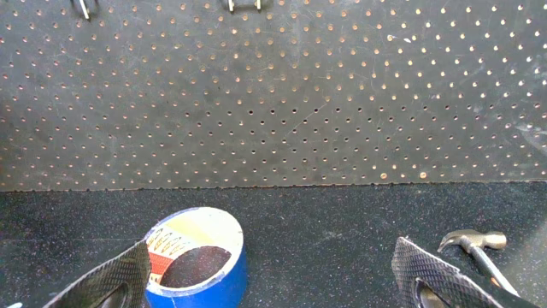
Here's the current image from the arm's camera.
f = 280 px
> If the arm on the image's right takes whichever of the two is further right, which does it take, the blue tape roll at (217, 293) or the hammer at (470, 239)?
the hammer
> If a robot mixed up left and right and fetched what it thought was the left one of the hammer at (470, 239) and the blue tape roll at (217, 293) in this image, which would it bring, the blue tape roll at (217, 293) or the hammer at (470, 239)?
the hammer
